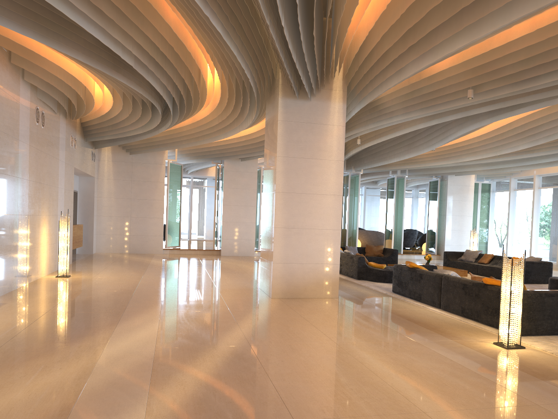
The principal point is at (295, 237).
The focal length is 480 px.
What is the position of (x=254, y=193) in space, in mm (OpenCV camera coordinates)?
(-1550, -1621, 18033)

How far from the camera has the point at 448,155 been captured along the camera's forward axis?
51.7 feet

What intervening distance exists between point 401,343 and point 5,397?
3.97 m

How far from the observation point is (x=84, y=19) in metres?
5.57

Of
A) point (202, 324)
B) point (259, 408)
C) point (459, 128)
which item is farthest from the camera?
point (459, 128)

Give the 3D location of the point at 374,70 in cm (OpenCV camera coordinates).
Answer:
(122, -260, 753)

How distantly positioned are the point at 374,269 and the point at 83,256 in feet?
30.9

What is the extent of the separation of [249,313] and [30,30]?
462cm

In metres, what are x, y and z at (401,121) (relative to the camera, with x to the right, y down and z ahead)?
(2.20, -2.39, 10.00)

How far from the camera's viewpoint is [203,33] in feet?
21.8

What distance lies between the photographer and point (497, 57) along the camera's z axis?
6.96 meters

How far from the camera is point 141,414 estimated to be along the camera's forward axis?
3.35 meters

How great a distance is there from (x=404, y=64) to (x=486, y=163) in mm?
11773

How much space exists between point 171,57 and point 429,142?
803 cm

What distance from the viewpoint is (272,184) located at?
28.6 ft

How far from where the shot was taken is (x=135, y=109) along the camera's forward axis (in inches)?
465

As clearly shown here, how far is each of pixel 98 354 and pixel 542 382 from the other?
4.20m

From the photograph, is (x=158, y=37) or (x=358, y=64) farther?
(x=358, y=64)

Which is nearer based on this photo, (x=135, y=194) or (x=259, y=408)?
(x=259, y=408)

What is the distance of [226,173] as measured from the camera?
17.8 metres

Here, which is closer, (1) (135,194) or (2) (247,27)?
(2) (247,27)

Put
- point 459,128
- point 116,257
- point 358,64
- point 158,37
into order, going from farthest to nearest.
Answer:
point 116,257 > point 459,128 > point 358,64 > point 158,37

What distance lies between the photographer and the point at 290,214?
856 cm
